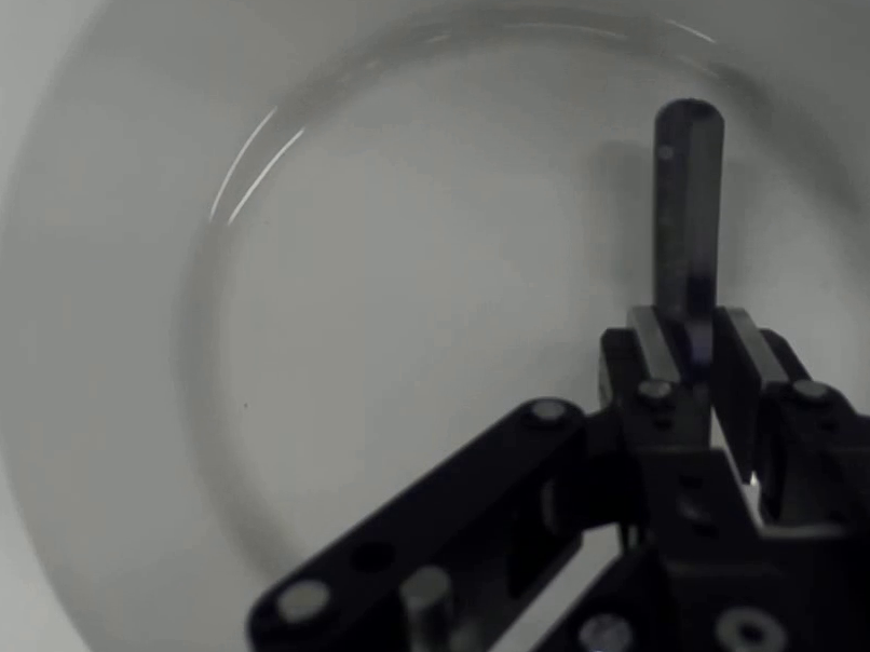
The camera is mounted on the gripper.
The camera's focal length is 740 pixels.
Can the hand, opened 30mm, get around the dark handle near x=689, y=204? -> yes
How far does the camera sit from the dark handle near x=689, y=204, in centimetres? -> 16.6cm
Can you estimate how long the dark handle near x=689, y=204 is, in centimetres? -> 5.3cm
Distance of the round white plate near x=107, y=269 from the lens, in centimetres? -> 18.1cm
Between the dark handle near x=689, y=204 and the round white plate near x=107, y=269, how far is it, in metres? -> 0.141m
